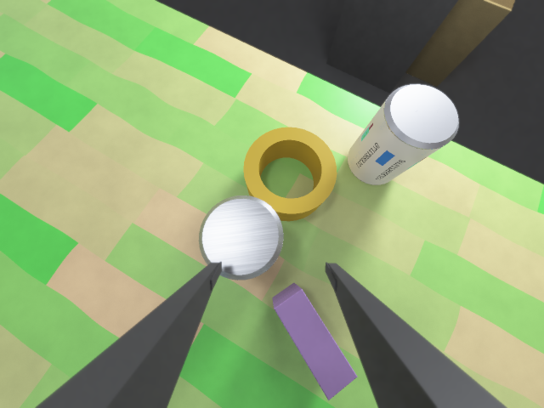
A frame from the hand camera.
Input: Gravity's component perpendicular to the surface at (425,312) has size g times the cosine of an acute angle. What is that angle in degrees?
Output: approximately 0 deg
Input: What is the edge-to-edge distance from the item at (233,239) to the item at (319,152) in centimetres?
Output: approximately 1.2 cm
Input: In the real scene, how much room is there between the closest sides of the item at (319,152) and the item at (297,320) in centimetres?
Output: approximately 7.8 cm
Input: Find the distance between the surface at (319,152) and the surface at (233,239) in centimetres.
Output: approximately 16.2 cm
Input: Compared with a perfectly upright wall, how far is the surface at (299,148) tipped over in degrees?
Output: approximately 0 deg
